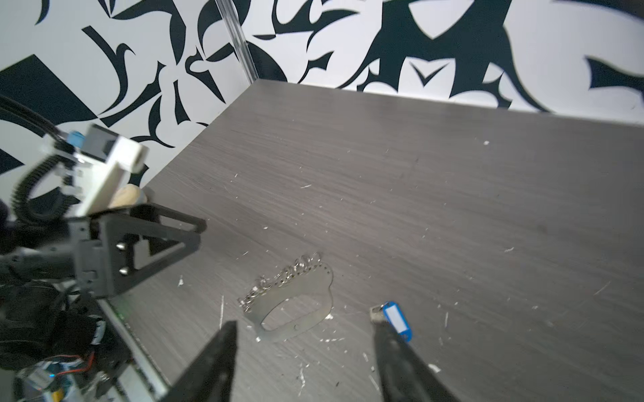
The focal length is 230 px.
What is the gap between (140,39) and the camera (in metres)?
0.571

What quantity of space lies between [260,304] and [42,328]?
0.285m

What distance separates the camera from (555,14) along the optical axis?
1.234ft

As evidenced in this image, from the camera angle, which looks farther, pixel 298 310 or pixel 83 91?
pixel 83 91

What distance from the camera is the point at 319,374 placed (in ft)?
0.955

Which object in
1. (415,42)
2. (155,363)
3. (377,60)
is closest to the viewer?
(155,363)

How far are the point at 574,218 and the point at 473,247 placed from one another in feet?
0.478

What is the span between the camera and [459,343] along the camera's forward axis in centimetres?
27.6

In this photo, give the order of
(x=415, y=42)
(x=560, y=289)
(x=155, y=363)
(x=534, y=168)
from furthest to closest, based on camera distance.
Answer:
(x=415, y=42) > (x=534, y=168) > (x=155, y=363) > (x=560, y=289)

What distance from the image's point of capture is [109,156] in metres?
0.225

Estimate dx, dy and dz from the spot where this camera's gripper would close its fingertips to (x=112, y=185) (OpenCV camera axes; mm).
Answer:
(-198, -68, 136)

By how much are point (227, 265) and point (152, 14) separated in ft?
2.079

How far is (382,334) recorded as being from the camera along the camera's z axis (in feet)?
0.297

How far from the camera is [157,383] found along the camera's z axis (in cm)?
32.7

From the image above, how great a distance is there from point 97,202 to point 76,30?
518 mm

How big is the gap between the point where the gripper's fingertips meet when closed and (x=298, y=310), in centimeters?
26.7

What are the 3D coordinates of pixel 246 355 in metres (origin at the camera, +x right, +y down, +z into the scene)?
(-0.087, 0.204, 0.323)

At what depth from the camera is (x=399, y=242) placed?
0.365 metres

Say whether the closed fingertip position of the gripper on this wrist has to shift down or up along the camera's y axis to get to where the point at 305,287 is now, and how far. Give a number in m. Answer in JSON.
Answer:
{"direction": "down", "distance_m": 0.075}

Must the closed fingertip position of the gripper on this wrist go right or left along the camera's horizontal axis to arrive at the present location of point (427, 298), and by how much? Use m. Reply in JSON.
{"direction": "right", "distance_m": 0.167}

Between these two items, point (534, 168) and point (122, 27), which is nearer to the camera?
point (534, 168)

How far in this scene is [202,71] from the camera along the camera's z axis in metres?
0.716

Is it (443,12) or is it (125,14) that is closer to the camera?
(443,12)

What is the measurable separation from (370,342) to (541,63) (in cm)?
56.6

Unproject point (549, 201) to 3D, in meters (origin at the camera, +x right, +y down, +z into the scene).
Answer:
(0.374, -0.003, 0.347)

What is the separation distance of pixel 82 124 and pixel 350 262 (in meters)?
0.679

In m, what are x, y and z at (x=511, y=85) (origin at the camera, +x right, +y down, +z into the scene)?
(0.425, -0.231, 0.468)
